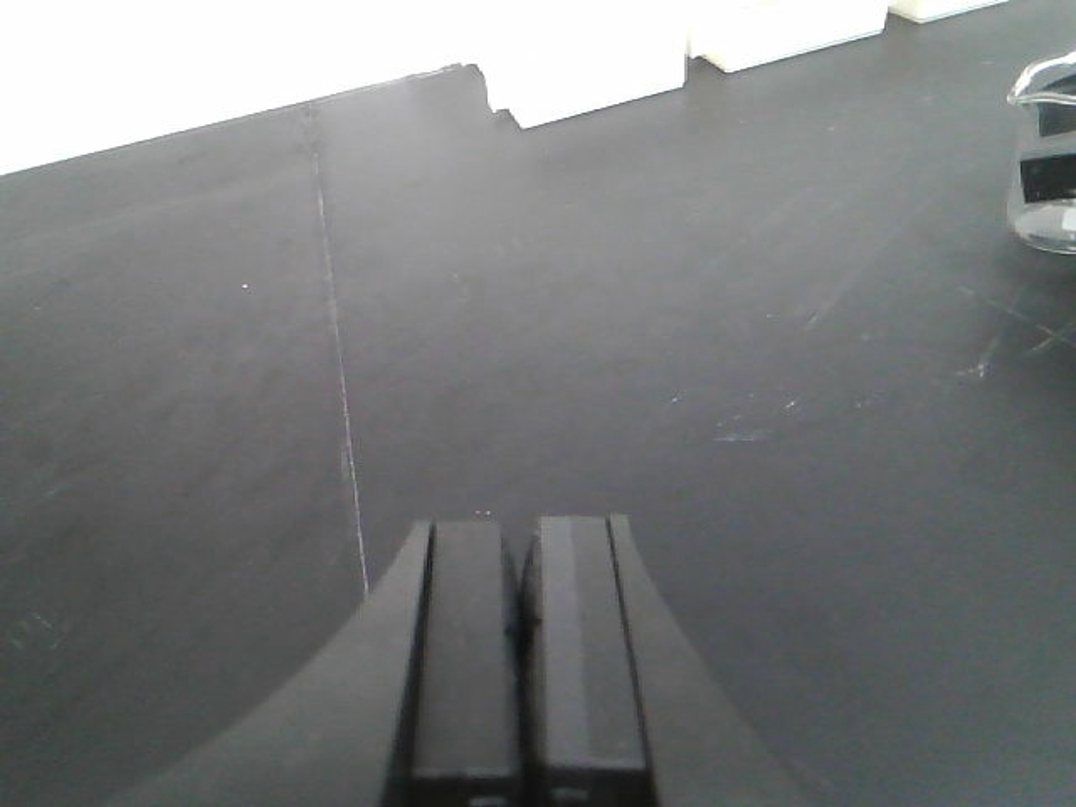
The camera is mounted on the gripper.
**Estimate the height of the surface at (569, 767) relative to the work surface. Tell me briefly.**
Its height is 15.7 centimetres.

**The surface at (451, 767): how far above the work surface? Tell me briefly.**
It's 15.7 centimetres up.

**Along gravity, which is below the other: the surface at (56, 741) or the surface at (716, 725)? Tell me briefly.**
The surface at (56, 741) is lower.

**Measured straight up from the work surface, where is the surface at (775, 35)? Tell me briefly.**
It's 2.1 centimetres up.

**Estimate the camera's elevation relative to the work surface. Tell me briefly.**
It's 22.7 centimetres up.

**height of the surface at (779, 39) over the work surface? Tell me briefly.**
It's 1.7 centimetres up.

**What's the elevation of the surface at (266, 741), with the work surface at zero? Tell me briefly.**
Its height is 16.4 centimetres.

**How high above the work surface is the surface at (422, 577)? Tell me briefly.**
It's 15.1 centimetres up.

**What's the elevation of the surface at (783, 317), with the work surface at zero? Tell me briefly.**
Its height is 0.0 centimetres.

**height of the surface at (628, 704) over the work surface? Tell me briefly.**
Its height is 15.4 centimetres.

